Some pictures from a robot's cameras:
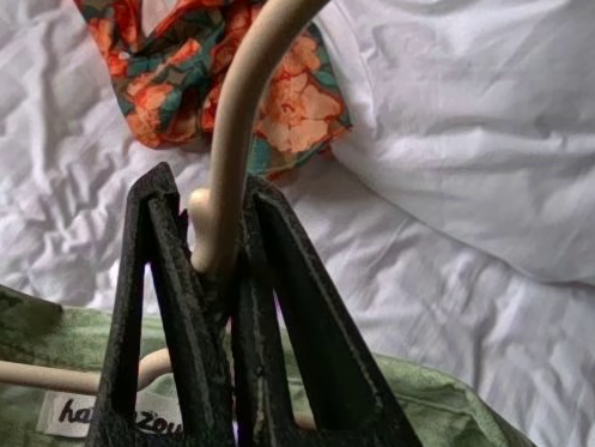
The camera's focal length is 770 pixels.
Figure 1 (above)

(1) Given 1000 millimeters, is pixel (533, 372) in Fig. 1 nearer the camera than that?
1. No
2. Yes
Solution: 2
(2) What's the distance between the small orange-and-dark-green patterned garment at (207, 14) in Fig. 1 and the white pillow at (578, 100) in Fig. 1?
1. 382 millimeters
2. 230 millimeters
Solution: 1
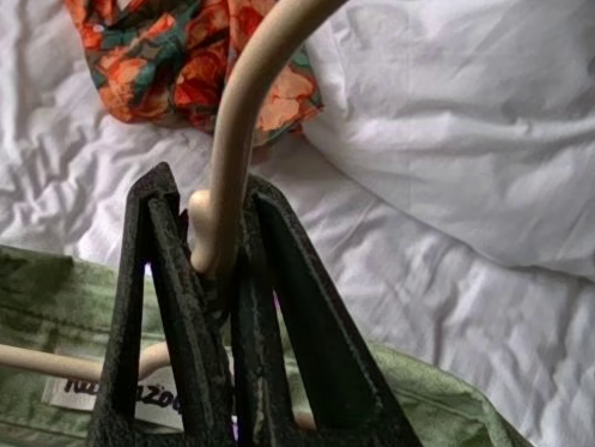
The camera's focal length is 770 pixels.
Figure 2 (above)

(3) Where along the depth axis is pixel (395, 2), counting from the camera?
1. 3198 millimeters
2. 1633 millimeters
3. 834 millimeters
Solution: 3
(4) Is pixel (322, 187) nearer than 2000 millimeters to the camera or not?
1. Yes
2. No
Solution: 1
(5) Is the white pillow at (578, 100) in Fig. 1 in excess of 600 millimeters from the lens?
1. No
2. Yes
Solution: 2
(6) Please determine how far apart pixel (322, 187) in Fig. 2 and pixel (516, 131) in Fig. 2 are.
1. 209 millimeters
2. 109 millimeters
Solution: 1
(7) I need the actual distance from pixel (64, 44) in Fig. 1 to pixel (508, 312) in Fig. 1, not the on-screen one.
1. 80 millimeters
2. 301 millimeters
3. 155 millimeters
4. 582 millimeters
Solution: 4
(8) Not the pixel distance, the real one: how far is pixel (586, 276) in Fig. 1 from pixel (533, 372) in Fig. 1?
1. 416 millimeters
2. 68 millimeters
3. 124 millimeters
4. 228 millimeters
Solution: 3
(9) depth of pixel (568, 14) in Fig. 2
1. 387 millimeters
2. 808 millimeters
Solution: 2
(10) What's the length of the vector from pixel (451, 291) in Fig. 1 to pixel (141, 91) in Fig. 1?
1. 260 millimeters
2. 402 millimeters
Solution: 2
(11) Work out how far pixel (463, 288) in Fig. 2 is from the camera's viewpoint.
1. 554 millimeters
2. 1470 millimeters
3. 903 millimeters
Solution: 3
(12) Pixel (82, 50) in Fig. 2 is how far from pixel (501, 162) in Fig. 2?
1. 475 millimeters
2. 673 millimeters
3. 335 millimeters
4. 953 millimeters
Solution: 1
